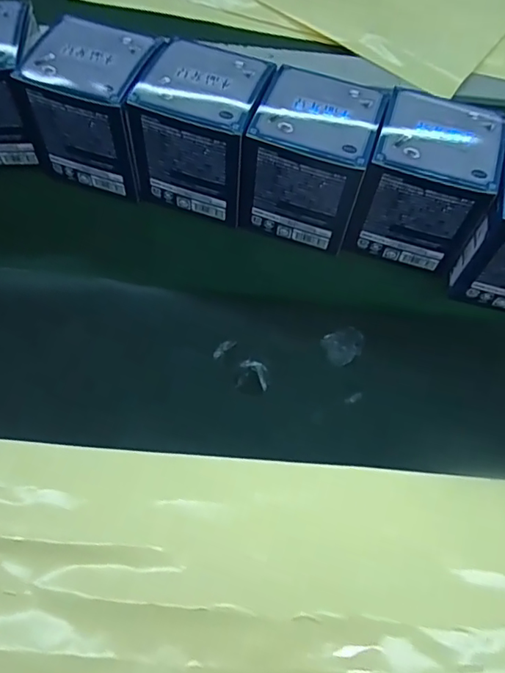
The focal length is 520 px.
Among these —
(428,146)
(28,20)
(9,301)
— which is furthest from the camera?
(9,301)

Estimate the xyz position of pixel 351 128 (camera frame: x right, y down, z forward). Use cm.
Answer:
(6.5, -13.6, 34.0)

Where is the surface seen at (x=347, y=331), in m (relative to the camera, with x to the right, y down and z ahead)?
(0.068, -0.003, 0.375)

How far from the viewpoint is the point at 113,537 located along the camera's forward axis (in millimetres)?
300

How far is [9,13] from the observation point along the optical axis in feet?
1.25

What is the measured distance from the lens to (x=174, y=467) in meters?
0.32

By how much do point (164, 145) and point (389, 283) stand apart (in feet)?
0.66

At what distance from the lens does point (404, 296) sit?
1.382ft

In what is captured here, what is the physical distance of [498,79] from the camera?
0.52 meters

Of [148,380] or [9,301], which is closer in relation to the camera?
[148,380]

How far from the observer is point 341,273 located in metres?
0.42

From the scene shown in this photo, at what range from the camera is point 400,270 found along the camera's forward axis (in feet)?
1.35

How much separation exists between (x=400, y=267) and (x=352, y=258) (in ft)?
0.12

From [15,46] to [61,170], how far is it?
88 millimetres

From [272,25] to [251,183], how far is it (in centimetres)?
25.7

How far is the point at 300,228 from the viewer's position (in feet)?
1.29

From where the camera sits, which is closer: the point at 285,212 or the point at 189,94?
the point at 189,94

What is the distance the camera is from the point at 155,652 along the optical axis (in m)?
0.27

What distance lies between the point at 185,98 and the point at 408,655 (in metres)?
0.36

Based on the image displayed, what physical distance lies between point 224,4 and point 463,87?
25.7cm

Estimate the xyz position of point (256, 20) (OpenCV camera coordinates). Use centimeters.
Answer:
(0.4, -32.1, 53.1)

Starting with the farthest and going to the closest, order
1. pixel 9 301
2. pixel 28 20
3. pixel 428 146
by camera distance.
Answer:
pixel 9 301 > pixel 28 20 > pixel 428 146
